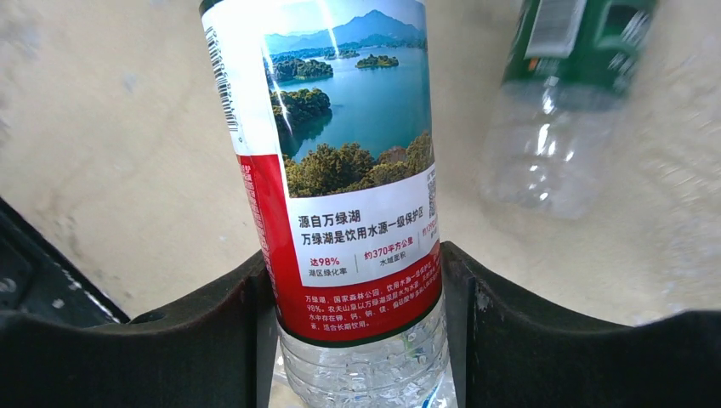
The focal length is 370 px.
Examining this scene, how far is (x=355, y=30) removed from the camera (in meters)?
0.078

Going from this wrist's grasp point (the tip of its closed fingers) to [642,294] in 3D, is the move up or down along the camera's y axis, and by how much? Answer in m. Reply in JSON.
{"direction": "down", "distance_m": 0.039}

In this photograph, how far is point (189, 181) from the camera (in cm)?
30.0

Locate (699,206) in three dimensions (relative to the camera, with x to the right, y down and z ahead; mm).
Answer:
(200, -1, 218)

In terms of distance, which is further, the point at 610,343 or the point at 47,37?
the point at 47,37

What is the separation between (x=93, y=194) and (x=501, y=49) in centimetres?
35.5

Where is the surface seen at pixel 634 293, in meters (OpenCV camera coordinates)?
(0.172, 0.055, 0.233)

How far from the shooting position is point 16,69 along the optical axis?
32.5 cm

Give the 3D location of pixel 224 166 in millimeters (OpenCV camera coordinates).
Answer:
(-113, -34, 290)

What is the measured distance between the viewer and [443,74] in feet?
0.792

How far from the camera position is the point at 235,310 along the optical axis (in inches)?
3.43

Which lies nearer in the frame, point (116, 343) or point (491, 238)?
point (116, 343)

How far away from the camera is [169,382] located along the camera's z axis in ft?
0.197

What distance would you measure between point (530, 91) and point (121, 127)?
0.317 m

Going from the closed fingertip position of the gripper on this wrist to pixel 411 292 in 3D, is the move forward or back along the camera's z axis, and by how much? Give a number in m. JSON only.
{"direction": "back", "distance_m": 0.047}

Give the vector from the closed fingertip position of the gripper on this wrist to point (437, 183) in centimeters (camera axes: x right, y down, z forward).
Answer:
(5.0, -3.3, 10.3)

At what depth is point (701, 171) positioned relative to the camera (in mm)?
215

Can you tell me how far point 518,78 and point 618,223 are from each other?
119 millimetres

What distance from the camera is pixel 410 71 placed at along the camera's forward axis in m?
0.087

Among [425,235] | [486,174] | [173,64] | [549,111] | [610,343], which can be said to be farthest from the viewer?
[173,64]

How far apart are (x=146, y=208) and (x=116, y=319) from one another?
113mm

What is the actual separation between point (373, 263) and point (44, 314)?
0.421 metres

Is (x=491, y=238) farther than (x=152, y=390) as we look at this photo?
Yes

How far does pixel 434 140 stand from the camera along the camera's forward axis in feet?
0.816

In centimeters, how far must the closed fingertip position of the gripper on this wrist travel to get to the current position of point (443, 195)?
11.9

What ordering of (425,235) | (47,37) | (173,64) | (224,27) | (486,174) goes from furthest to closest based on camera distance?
1. (47,37)
2. (173,64)
3. (486,174)
4. (425,235)
5. (224,27)
